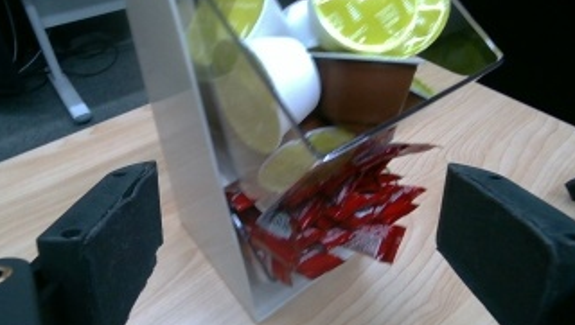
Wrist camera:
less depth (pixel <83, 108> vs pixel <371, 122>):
pixel <371, 122>
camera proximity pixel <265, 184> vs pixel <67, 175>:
pixel <265, 184>
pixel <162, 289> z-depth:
32 centimetres
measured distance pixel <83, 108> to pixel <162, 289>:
141 centimetres
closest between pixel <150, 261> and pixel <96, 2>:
pixel <150, 261>
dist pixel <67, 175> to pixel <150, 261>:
38 centimetres
